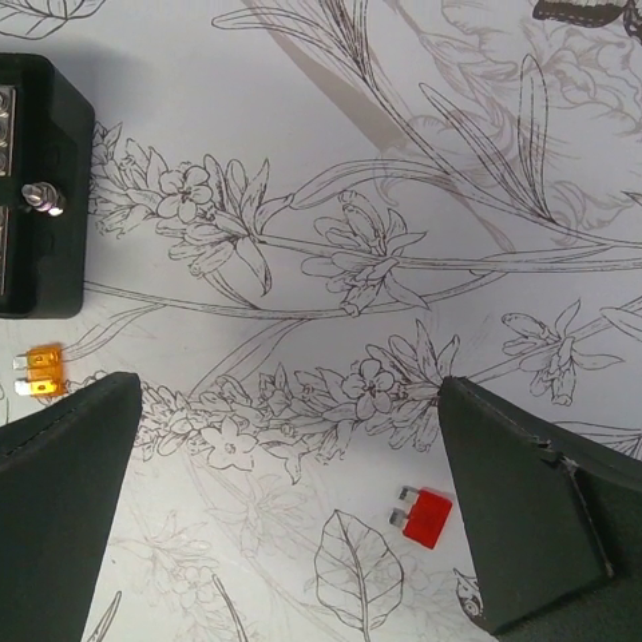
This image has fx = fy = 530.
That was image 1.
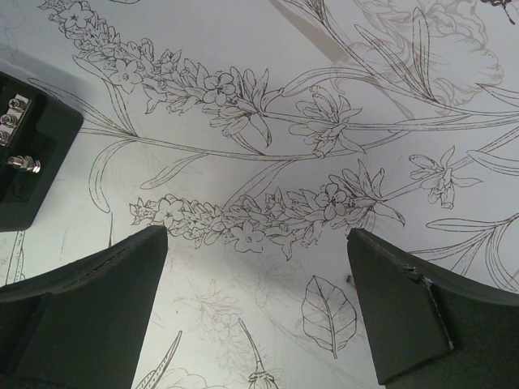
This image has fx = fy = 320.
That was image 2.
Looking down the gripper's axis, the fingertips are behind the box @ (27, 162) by 5.1 centimeters.
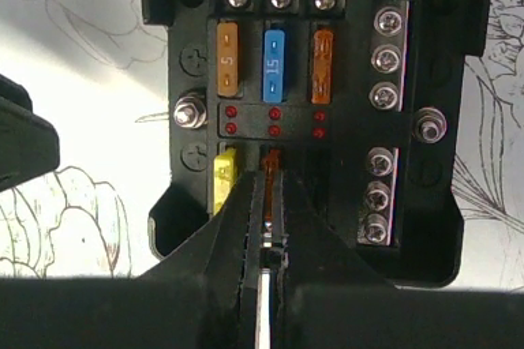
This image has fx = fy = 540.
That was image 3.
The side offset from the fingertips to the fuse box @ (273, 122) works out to 0.5 centimeters to the right.
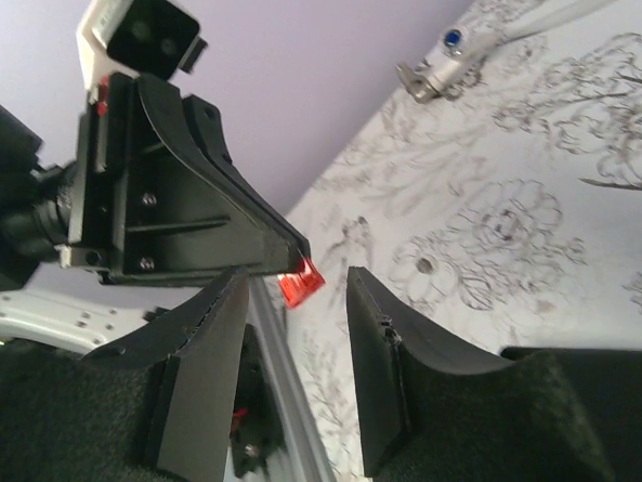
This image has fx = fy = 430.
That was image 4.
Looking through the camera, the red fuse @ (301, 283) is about 16.5 centimeters away.
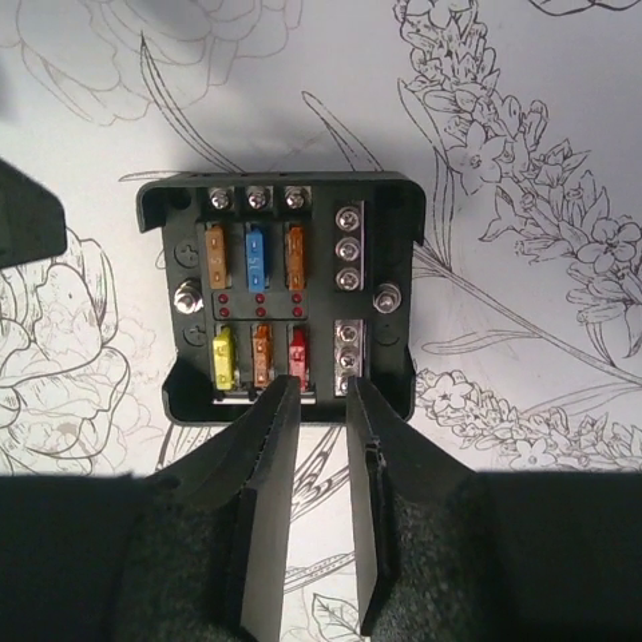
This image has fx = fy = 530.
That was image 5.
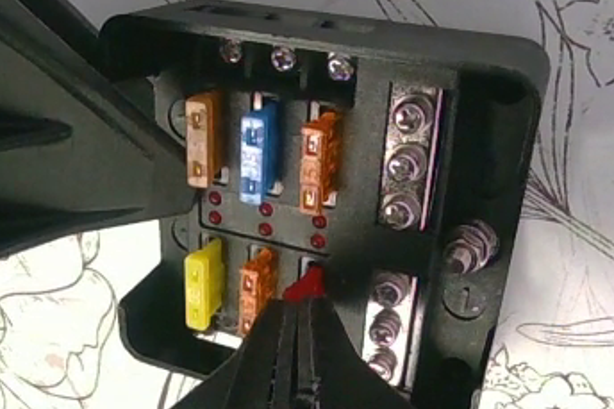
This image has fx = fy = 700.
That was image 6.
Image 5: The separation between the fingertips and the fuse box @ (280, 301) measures 4.1 centimeters.
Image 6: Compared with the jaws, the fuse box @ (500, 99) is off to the right.
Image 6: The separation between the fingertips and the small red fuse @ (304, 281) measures 0.9 centimeters.
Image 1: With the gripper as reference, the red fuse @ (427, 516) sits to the right.
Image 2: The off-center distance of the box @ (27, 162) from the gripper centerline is 13.0 centimeters to the left.
